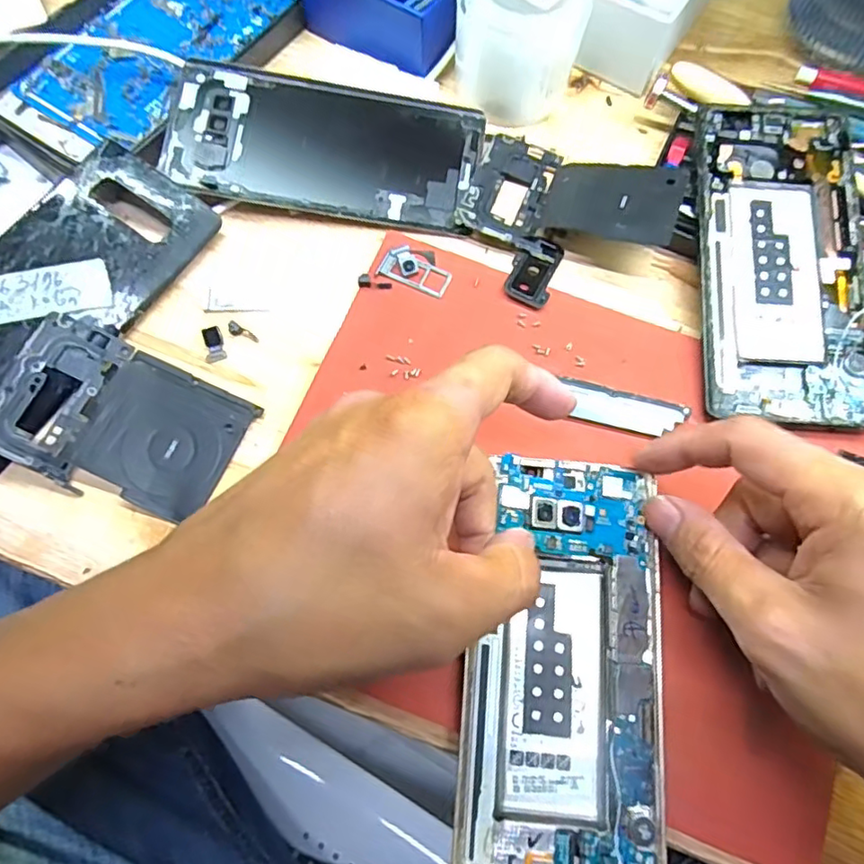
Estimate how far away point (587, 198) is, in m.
0.275
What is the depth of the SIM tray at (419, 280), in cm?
27.8
